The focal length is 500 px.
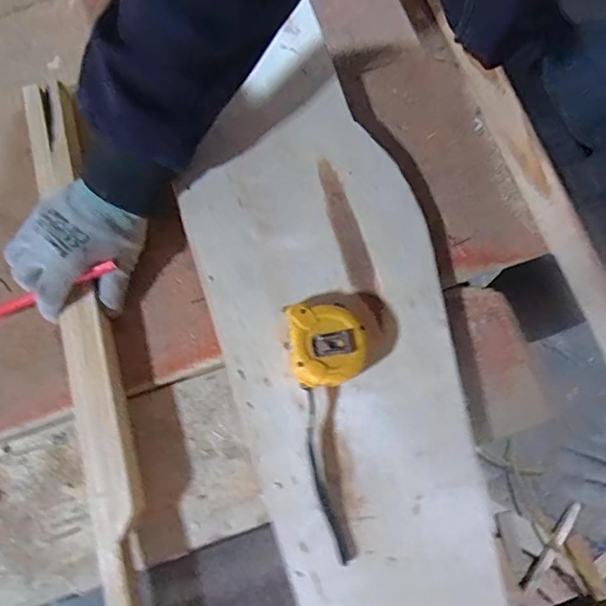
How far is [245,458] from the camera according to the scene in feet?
1.477

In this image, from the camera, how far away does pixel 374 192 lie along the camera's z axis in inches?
19.52

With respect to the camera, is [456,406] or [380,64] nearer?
[456,406]

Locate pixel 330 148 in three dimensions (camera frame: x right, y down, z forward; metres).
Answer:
(0.026, -0.147, 0.496)

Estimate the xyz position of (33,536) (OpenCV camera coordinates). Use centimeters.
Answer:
(-24.2, 21.0, 43.5)

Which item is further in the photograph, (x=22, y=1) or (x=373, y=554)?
(x=22, y=1)

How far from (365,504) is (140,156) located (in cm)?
34.4

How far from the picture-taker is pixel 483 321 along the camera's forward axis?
48.9cm

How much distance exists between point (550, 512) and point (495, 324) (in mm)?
963

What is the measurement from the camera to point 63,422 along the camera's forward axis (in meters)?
0.461

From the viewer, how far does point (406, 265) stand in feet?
1.581

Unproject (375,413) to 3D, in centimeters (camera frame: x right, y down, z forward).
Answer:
(6.2, 9.6, 42.9)

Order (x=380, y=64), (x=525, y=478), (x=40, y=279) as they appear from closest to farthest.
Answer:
(x=40, y=279) < (x=380, y=64) < (x=525, y=478)

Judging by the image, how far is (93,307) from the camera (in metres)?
0.446

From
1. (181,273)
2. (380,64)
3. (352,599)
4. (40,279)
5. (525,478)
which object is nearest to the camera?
(352,599)

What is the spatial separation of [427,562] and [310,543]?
9.8 cm

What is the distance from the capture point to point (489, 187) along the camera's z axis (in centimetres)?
52.4

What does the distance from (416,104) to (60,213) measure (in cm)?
37.0

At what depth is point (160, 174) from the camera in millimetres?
444

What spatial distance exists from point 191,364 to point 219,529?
15.1 centimetres

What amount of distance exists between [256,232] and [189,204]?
0.214ft

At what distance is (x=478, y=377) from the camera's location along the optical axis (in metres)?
0.476
